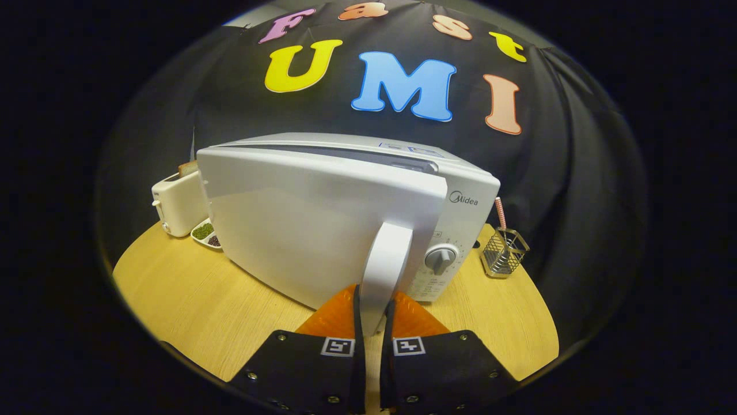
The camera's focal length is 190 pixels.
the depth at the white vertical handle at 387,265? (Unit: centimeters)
roughly 9.8 centimeters

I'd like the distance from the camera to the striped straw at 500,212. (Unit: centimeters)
roughly 35.8 centimeters

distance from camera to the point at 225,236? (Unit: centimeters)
roughly 21.8 centimeters

